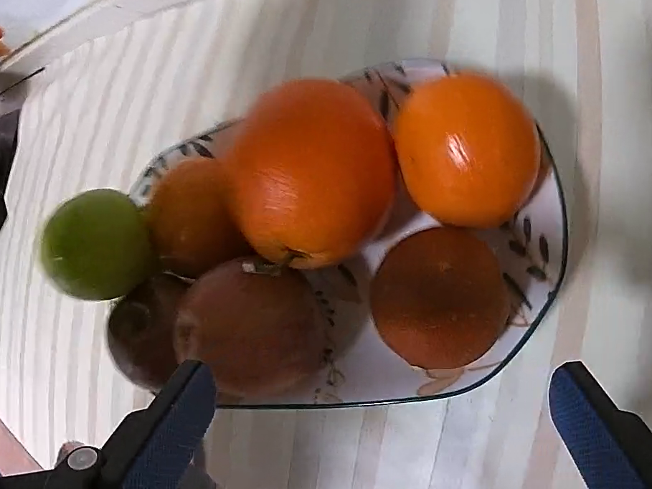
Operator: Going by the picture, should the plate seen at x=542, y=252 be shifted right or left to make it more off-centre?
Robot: right
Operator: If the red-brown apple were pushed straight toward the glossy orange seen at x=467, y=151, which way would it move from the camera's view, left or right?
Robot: right
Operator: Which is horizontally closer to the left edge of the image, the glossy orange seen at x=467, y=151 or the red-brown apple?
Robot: the red-brown apple
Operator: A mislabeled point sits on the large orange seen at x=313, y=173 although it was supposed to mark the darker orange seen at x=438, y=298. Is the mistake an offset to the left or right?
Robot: left
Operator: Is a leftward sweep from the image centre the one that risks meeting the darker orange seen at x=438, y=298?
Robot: no
